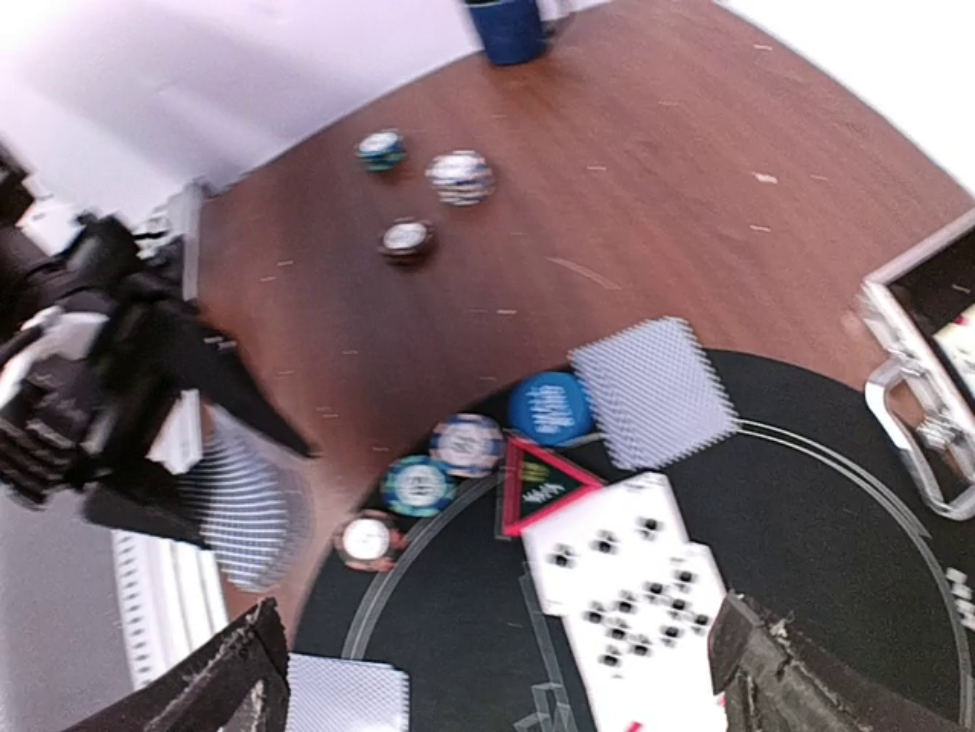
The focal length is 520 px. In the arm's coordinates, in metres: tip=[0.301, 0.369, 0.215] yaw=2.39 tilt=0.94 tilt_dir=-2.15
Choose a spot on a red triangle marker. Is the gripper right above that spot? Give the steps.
Red triangle marker: at (543, 481)
Where the gripper would land: (588, 627)
Gap right in the image ≈ -0.021 m
Gap up in the image ≈ 0.088 m
Image right, in the arm's axes = (cos(yaw), sin(yaw)) = (cos(2.39), sin(2.39)) = (-0.731, 0.683)
Image up, in the arm's axes = (-sin(yaw), cos(yaw)) = (-0.683, -0.731)
Move = gap right × image right + gap up × image up = -0.021 × (-0.731, 0.683) + 0.088 × (-0.683, -0.731) = (-0.045, -0.079) m
Target = tip + move = (0.301, 0.369) + (-0.045, -0.079) = (0.256, 0.290) m
Distance to move = √((-0.045)² + (-0.079)²) = 0.091 m
Lined up (within 0.02 m)? 0.091 ≥ 0.02, so no
